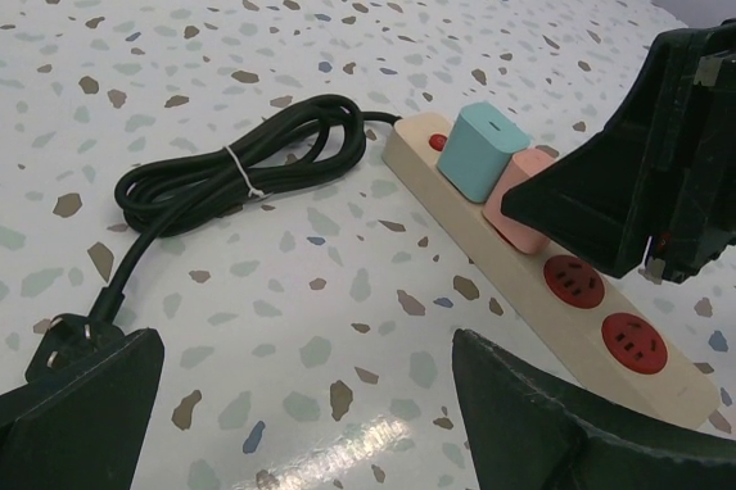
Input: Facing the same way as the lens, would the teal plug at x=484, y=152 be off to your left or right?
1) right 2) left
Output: 1
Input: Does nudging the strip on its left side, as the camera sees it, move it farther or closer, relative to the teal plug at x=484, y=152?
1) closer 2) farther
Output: 2
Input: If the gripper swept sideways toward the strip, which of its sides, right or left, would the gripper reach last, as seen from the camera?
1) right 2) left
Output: 1
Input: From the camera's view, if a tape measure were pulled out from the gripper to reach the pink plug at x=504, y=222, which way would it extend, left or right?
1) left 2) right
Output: 2
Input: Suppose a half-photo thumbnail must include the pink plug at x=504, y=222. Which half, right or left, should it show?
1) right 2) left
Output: 1
